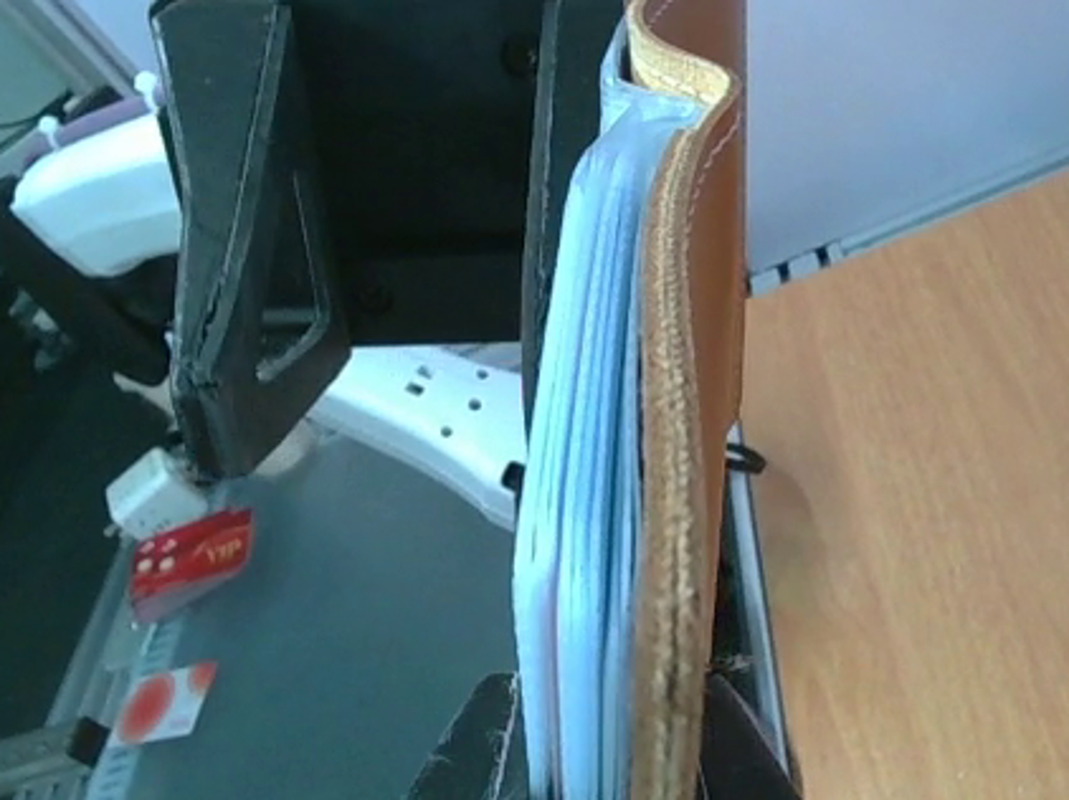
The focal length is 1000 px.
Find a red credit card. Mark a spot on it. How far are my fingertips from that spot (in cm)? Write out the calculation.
Where the fingertips would meet: pixel (599, 725), depth ≈ 9.5 cm
Red credit card: pixel (181, 563), depth ≈ 76.5 cm
Forward = object depth − fingertip depth = 76.5 − 9.5 = 67.0 cm
Right of the fingertips ≈ -31.8 cm
Down from the fingertips ≈ 11.3 cm
Straight-line distance = √(forward² + right² + down²) = √(67.0² + (-31.8)² + 11.3²) = 75.0 cm
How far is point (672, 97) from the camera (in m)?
0.100
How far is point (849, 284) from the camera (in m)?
0.653
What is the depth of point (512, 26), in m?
0.162
